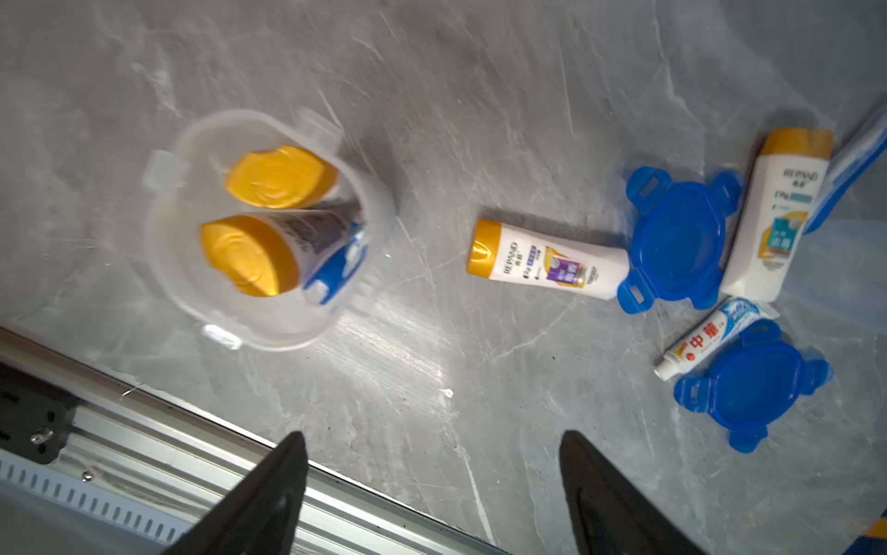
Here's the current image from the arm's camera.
How far forward is the gold cap near (485, 247), measured from the fingertips along where the gripper points? No need to be exact.
Approx. 151 millimeters.
What is the separation between the fingertips and the toothpaste tube near (737, 311)? No need to be exact.
That's about 308 millimeters.
to point at the white bottle near (792, 160) how must the gripper move in left right and up down
No need to be exact.
Move the gripper 259 millimeters right and 53 millimeters up.
